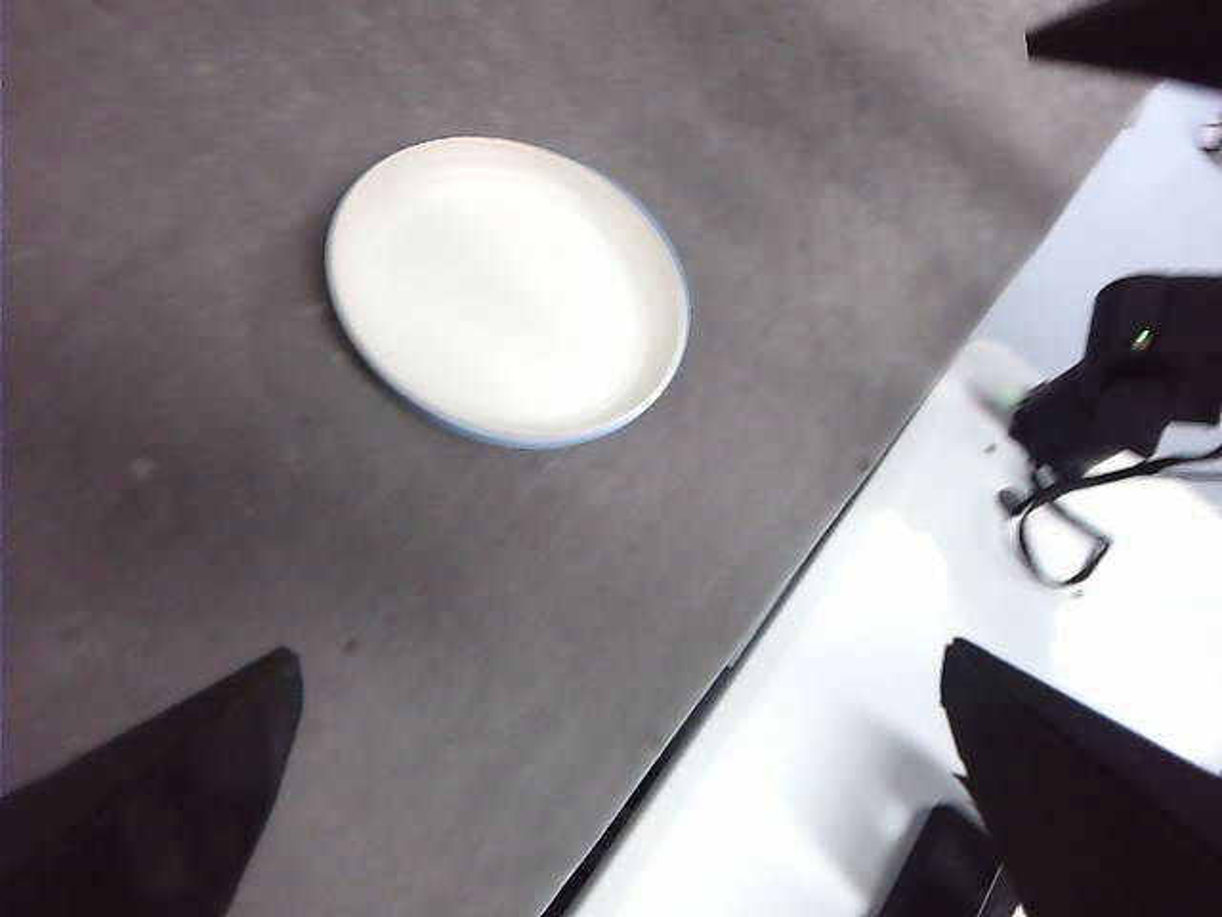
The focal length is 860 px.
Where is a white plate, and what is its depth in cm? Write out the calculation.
Location: (506, 287)
Edge pixels: (358, 181), (657, 396)
Size in pixels = sqrt((657 - 358)^2 + (396 - 181)^2) = 368 px
Actual size: about 20.6 cm
Distance from the camera = focal length * actual size / size in pixels = 860 * 20.6 / 368 = 48.1 cm
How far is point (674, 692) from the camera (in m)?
0.459
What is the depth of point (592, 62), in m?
0.613
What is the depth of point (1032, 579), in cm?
53.7
